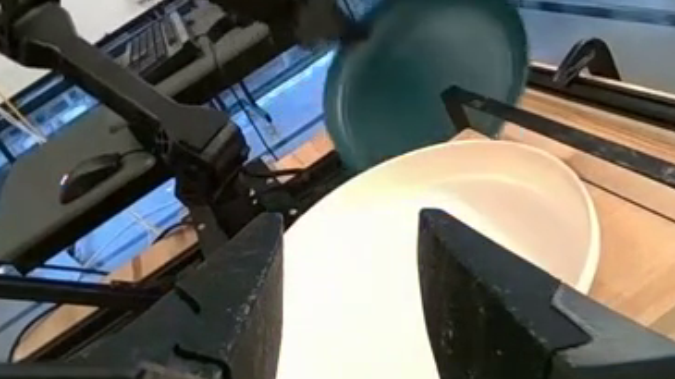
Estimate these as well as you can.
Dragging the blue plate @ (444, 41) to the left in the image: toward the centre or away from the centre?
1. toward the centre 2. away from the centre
1. toward the centre
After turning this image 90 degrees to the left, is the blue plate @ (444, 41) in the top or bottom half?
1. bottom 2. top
2. top
